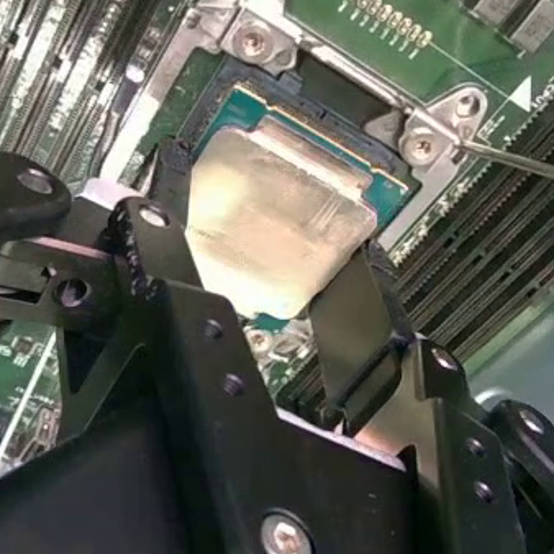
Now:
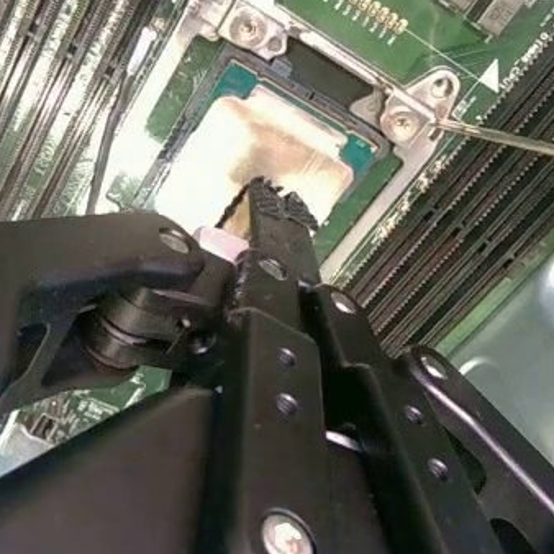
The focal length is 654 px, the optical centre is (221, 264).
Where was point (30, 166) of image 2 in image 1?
hidden
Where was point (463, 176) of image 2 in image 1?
[487, 201]
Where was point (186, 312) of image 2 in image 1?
moved
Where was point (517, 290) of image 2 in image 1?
[539, 319]
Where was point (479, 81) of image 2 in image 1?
[509, 99]
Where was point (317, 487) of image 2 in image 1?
on the gripper
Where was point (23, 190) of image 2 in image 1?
hidden
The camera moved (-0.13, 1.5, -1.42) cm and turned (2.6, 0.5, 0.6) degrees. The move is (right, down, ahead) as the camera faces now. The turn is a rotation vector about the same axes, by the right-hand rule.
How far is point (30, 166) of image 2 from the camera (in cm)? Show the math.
Match in image 1: hidden, so can't triangulate
Estimated depth ≈ 17.7 cm
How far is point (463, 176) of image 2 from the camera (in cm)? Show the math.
Match in image 1: (487, 201)
Lens distortion: small
Without the rotation = (487, 201) rotated by (-2.6, -0.5, -0.6) degrees = (479, 228)
Parallax in y = 228 − 176 = 52 px
Pixels from centre = 228 − 264 = -36 px
Depth = (focal length × move down − pixels from centre × move ahead) / parallax = (654 × 1.5 − (-36) × (-1.42)) / 52 = (981 − 51.12) / 52 = 929.88 / 52 = 17.9 cm
